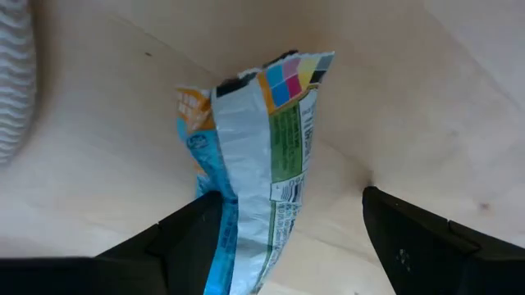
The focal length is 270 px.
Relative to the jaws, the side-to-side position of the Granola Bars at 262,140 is 0.4 inches to the left.
